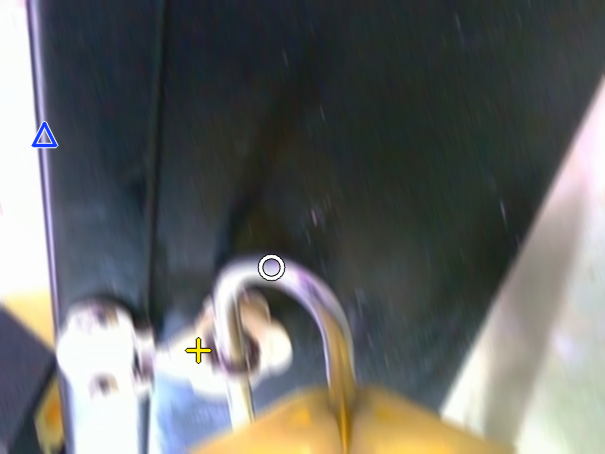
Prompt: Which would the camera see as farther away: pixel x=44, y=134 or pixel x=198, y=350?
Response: That's pixel x=198, y=350.

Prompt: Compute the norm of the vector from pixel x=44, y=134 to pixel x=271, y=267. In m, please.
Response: About 0.038 m apart.

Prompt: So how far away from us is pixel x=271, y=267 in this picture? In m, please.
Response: I'd say 0.083 m.

